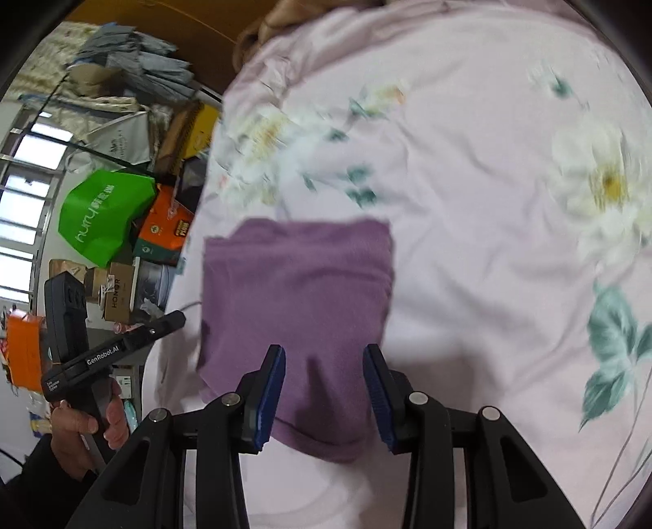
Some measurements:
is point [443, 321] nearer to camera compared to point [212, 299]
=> Yes.
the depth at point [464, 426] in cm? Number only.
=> 6.3
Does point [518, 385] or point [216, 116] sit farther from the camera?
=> point [216, 116]
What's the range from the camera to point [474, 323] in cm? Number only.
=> 14.6
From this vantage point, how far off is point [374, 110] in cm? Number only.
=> 21.9
